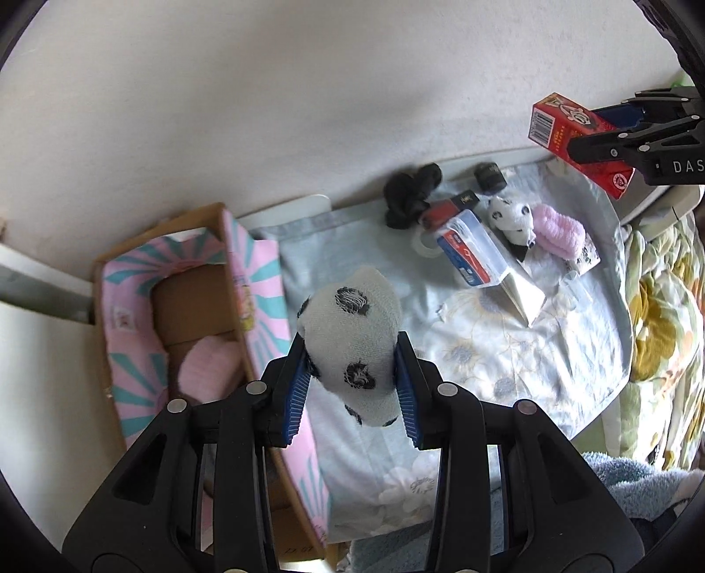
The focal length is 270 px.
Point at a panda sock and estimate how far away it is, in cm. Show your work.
Position in the image: (348, 325)
Edge pixels: (305, 345), (394, 346)
Span in pixels = √((394 − 305)² + (346 − 345)²) = 89 px
Real span ≈ 3.6 cm
Depth = focal length × real span / span in pixels = 270 × 3.6 / 89 = 10.9 cm
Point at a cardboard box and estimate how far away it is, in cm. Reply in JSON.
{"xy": [182, 307], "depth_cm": 26.5}
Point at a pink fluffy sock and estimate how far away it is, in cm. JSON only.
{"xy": [562, 241], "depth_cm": 25.9}
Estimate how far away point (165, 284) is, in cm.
26.9
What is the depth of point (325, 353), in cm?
10.5
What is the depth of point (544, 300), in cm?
27.0
